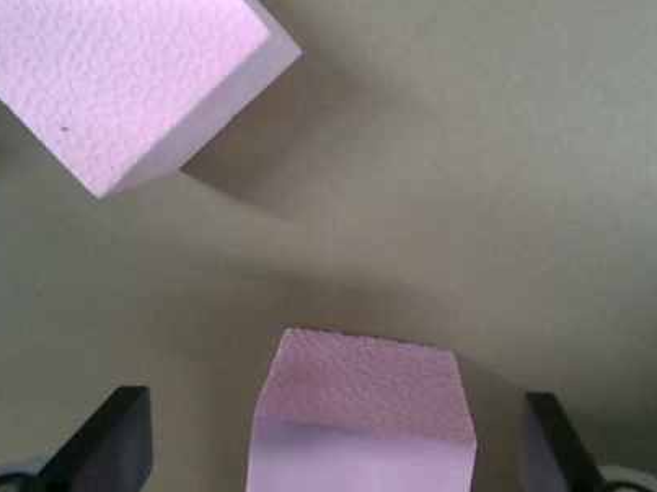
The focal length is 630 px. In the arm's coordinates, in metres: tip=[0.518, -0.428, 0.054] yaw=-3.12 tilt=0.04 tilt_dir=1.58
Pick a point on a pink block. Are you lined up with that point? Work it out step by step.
Pink block: pixel (357, 450)
Spot straight below the gripper: (338, 413)
Offset right in the image ≈ 0.006 m
Offset up in the image ≈ -0.008 m
Image right, in the arm's axes = (cos(yaw), sin(yaw)) = (cos(-3.12), sin(-3.12)) = (-1.000, -0.022)
Image up, in the arm's axes = (-sin(yaw), cos(yaw)) = (0.022, -1.000)
Move = offset right × image right + offset up × image up = 0.006 × (-1.000, -0.022) + (-0.008) × (0.022, -1.000) = (-0.006, 0.008) m
Target = tip + move = (0.518, -0.428) + (-0.006, 0.008) = (0.512, -0.420) m
Distance to move = √((-0.006)² + 0.008²) = 0.010 m
Lined up (within 0.02 m)? 0.010 < 0.02, so yes
